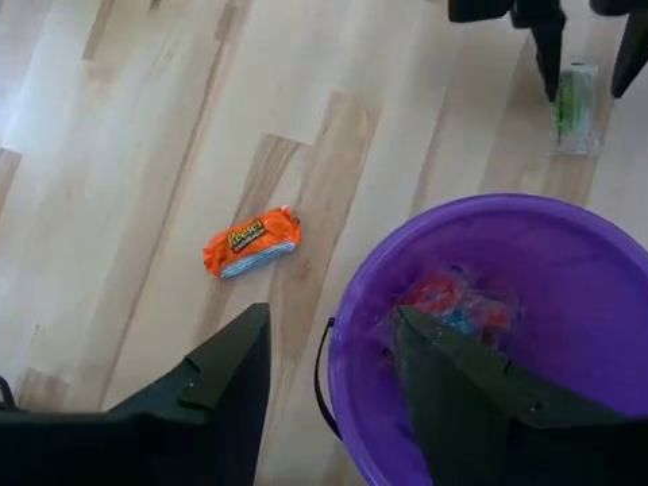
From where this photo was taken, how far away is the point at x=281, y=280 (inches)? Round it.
Maybe 14 inches.
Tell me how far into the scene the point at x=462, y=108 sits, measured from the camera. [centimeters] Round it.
35 centimeters from the camera.
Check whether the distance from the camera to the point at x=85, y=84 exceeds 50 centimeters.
No.
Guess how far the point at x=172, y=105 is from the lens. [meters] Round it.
0.36 meters or so.
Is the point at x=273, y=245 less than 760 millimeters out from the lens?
Yes.
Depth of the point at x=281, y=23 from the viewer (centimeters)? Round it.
I'd say 36 centimeters.
